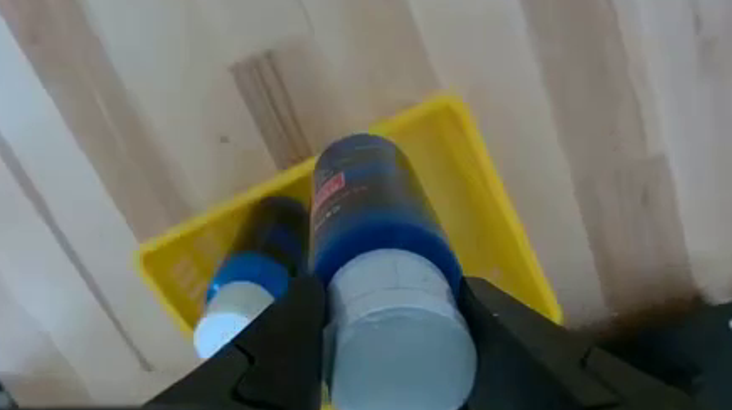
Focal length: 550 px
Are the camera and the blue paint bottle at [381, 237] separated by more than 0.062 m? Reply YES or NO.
YES.
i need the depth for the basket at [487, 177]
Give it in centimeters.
About 21 cm.
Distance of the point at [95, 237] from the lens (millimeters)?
About 293 mm.
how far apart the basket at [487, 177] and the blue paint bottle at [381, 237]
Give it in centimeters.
About 11 cm.
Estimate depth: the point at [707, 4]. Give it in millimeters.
About 236 mm.
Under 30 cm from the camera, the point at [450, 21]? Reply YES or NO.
YES.
